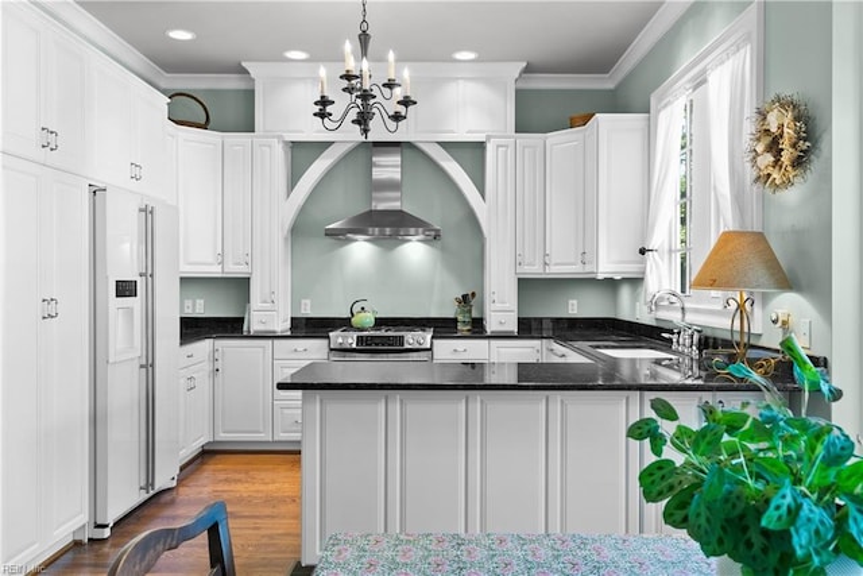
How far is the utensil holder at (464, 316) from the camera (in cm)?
518.0
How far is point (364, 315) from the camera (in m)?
5.09
